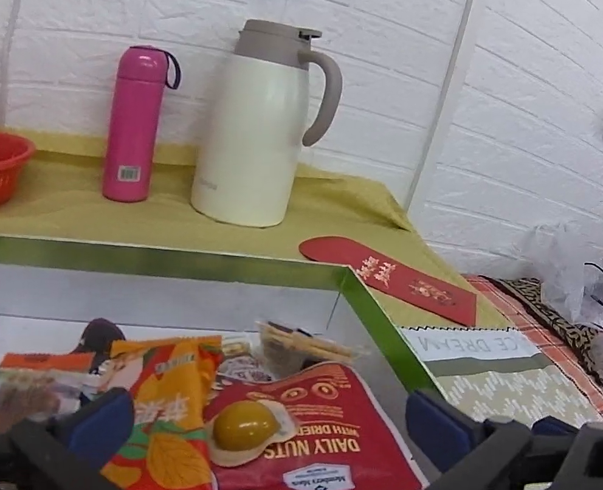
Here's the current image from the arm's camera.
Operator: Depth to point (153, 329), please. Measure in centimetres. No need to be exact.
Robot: 32 centimetres
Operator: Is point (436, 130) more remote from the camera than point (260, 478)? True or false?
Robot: true
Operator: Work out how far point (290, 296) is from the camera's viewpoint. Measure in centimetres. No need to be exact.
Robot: 35 centimetres
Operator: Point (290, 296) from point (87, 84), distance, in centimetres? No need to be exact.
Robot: 43 centimetres
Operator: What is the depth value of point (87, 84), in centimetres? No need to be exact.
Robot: 54 centimetres
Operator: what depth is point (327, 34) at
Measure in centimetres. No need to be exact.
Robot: 61 centimetres
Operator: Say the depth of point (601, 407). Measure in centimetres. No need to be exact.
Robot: 52 centimetres
